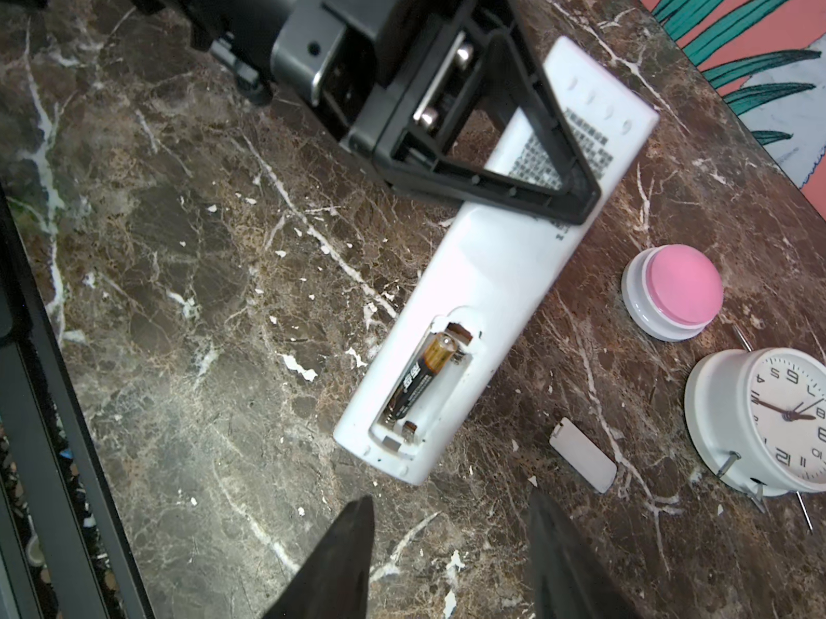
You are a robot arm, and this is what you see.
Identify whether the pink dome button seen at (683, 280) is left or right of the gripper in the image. right
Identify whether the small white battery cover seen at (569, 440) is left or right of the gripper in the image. right
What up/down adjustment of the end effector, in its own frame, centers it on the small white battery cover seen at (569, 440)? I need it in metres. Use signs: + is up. -0.120
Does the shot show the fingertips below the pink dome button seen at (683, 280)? yes
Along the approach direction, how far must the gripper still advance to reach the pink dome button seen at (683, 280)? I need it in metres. 0.227
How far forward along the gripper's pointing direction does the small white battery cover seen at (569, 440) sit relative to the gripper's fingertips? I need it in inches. 5.8
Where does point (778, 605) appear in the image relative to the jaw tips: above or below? below
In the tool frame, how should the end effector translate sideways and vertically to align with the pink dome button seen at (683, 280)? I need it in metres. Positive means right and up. (0.211, -0.023)
